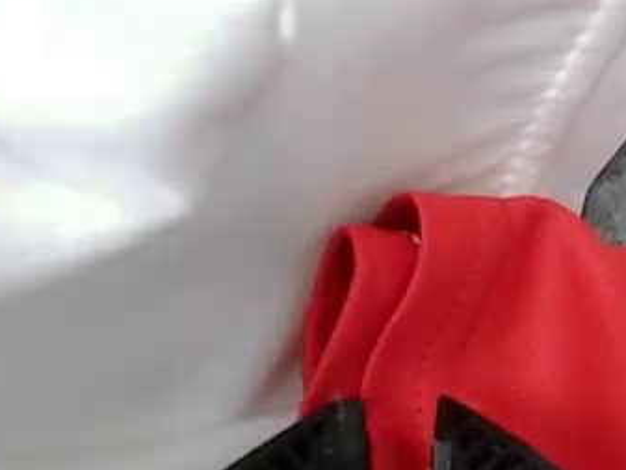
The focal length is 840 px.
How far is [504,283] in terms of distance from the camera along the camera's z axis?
5.09 inches

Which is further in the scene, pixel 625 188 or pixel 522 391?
pixel 625 188

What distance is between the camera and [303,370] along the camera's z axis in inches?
5.11

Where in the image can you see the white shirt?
[108,75]

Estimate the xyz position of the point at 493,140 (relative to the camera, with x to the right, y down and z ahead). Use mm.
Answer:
(28, -15, 132)

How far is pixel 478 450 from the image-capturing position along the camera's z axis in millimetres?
110

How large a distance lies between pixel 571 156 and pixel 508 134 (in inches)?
0.77

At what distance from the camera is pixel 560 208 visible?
5.20 inches

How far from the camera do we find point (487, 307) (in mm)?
129

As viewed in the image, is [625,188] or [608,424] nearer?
[608,424]

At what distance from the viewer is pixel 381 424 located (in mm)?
124

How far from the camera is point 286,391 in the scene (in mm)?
131

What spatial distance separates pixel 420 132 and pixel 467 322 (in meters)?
0.030

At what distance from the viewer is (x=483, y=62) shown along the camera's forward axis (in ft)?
0.396

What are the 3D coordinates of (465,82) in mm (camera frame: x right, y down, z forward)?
(22, -22, 121)

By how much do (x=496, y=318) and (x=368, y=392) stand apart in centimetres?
2.3

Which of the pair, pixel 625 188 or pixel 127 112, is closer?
pixel 127 112
